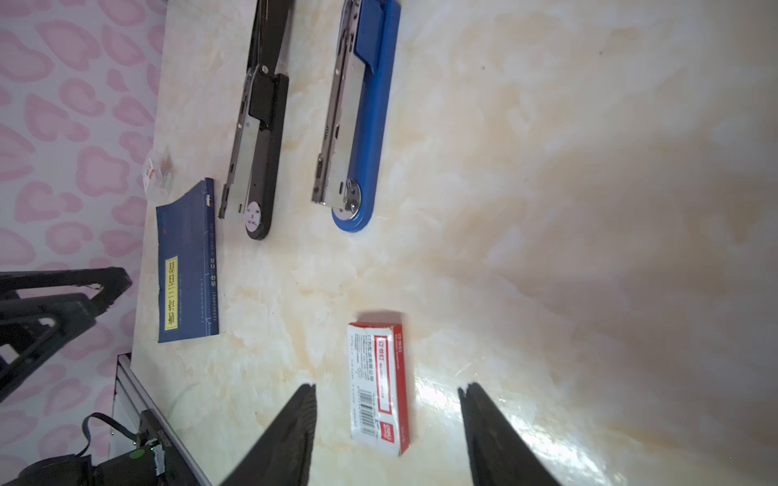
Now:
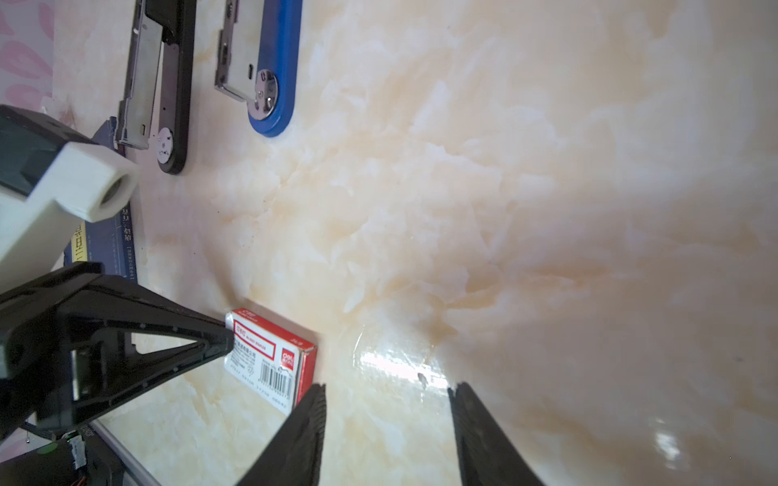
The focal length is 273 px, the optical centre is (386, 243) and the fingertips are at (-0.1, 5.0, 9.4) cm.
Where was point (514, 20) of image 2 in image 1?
[591, 190]
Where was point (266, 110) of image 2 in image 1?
[349, 212]
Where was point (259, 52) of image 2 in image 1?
[349, 167]
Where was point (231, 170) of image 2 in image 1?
[311, 250]
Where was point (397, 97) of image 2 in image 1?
[472, 229]
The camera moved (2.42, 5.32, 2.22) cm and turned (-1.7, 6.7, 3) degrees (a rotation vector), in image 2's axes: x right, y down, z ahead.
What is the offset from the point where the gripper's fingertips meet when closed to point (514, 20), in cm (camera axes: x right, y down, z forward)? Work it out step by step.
Match in image 1: (591, 190)
Lens distortion: small
Without the rotation = (591, 190) rotated by (1.7, -6.7, -3) degrees = (543, 177)
Parallax in y = 177 − 20 = 157 px
Pixels from centre = 177 − 243 = -66 px
Depth = (focal length × move down − pixels from centre × move ahead) ÷ parallax = (273 × 5.32 − (-66) × 2.22) ÷ 157 = (1452.36 − (-146.52)) ÷ 157 = 1598.88 ÷ 157 = 10.2 cm
Right of the camera ≈ 4.8 cm
Down from the camera ≈ -7.9 cm
From the fingertips = (right, down, depth) − fingertips = (4.8, -7.9, 10.2) − (-0.1, 5.0, 9.4) = (4.9, -12.9, 0.8) cm
Between the fingers? no
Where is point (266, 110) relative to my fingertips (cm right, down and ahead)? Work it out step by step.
Match in image 1: (349, 212)
Lens distortion: small
Without the rotation = (349, 212) rotated by (1.7, -6.7, -3) degrees = (314, 206)
Parallax in y = 206 − 110 = 96 px
Pixels from centre = 206 − 243 = -37 px
Depth = (focal length × move down − pixels from centre × move ahead) ÷ parallax = (273 × 5.32 − (-37) × 2.22) ÷ 96 = (1452.36 − (-82.14)) ÷ 96 = 1534.5 ÷ 96 = 16.0 cm
Right of the camera ≈ -7.0 cm
Down from the camera ≈ -7.3 cm
From the fingertips = (right, down, depth) − fingertips = (-7.0, -7.3, 16.0) − (-0.1, 5.0, 9.4) = (-6.9, -12.3, 6.6) cm
Between the fingers? no
